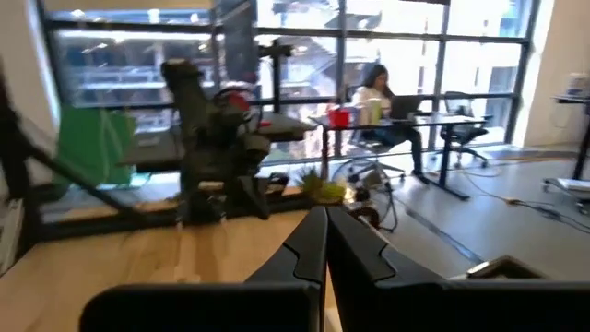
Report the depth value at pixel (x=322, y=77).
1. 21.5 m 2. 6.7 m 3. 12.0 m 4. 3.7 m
4

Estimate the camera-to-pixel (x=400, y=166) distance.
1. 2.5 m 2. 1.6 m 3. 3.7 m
3

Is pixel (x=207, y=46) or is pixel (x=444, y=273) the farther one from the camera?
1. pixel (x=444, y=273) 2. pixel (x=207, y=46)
2

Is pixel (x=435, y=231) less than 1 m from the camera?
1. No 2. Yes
1

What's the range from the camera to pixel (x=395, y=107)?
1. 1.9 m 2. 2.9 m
2

